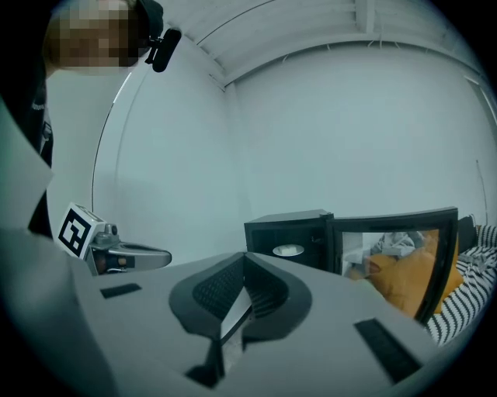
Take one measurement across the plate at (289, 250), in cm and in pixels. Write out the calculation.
Physical size ≈ 15.2 cm
Edge pixels: (272, 250), (304, 250)
Size in the image = 304 − 272 = 32 px
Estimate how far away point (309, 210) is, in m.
0.819
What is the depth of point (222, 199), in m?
0.950
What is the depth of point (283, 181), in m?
0.939
